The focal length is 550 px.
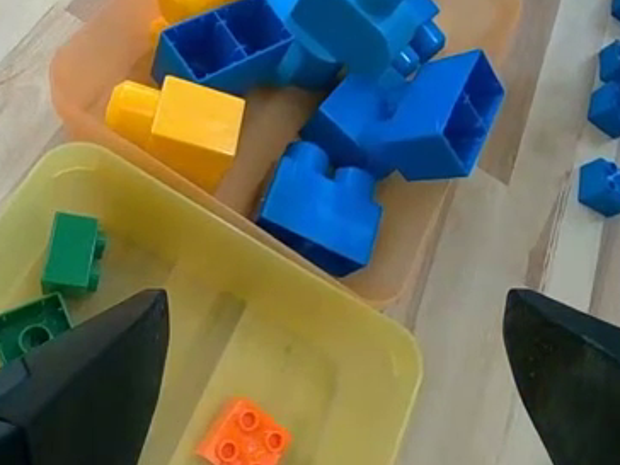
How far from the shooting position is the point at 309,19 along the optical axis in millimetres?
314

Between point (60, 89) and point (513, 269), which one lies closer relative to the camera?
point (60, 89)

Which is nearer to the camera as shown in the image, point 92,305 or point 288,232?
point 92,305

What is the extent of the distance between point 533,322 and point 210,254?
0.186 meters

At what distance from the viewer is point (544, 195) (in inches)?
16.11

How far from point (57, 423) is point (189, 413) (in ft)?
0.713

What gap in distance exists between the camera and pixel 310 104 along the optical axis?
346 mm

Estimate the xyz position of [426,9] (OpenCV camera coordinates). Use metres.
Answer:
(0.074, -0.142, 0.350)

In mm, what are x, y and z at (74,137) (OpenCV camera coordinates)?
(-102, -41, 234)

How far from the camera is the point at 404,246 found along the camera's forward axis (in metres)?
0.340

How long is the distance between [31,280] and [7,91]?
0.102 meters

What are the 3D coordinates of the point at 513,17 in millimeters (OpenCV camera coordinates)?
(133, -141, 362)

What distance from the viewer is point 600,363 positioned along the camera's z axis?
0.263 feet

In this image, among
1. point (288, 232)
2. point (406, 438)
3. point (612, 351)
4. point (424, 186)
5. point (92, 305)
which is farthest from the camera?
point (424, 186)

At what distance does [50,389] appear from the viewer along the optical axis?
6.5 centimetres

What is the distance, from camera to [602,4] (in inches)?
20.21

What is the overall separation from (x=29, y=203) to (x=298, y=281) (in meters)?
0.118

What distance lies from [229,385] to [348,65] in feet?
0.633

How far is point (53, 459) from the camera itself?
64 millimetres

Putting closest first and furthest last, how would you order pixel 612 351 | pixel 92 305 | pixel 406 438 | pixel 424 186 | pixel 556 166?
pixel 612 351
pixel 92 305
pixel 406 438
pixel 424 186
pixel 556 166

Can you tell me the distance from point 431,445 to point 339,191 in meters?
0.153

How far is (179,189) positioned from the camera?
236 mm

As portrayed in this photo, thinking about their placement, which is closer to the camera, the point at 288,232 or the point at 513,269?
the point at 288,232
